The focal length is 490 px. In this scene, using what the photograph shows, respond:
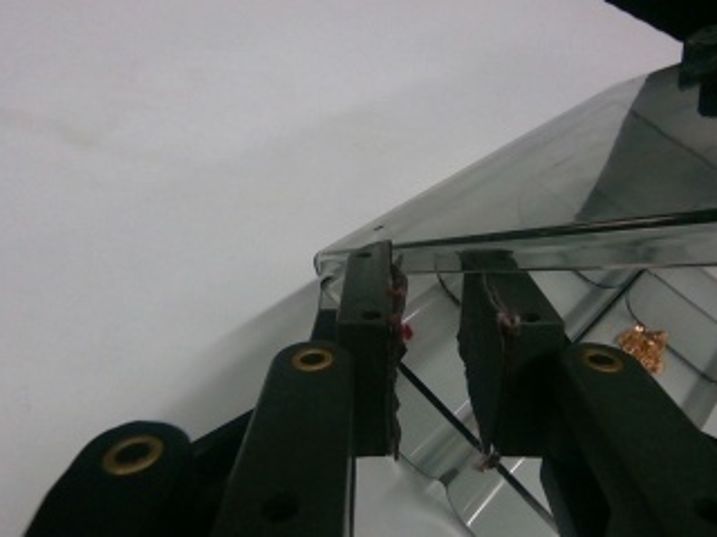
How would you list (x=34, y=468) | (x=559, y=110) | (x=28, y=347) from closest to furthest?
(x=34, y=468) → (x=28, y=347) → (x=559, y=110)

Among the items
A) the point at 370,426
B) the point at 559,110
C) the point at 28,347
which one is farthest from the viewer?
the point at 559,110

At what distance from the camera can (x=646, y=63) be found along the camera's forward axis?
0.359 meters

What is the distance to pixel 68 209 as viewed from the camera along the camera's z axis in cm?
19.7

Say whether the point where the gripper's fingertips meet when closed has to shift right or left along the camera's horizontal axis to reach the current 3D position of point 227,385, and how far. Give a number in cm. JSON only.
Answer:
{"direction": "left", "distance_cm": 5.9}

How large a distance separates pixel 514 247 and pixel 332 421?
4.3 cm

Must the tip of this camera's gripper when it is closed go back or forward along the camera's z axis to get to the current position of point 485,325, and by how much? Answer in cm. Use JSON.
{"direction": "back", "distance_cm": 3.0}

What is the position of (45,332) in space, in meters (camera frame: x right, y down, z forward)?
(-0.103, 0.021, 0.166)

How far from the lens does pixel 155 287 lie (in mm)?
182

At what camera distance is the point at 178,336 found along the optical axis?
0.563ft

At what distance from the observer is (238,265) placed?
193 mm

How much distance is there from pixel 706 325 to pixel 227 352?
0.663 feet

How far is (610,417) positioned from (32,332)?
0.175 metres

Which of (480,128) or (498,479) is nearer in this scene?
(498,479)

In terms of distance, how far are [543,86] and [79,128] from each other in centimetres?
26.8

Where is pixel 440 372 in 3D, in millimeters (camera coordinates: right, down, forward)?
(30, 38, 176)

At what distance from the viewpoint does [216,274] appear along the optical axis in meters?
0.189

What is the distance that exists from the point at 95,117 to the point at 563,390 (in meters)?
0.239

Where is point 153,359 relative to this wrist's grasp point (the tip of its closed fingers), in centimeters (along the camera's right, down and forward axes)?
(-8.4, 2.3, 5.2)

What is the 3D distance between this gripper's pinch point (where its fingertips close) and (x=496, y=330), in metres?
0.037

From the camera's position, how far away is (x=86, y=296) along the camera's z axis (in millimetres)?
176

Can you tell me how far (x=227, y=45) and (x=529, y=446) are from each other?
0.916ft

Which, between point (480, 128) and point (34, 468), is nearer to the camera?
point (34, 468)

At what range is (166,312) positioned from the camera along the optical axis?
176 mm

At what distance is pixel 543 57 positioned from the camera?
338 millimetres

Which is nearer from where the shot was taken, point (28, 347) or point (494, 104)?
point (28, 347)

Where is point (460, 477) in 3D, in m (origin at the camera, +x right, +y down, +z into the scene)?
(0.033, 0.067, 0.154)
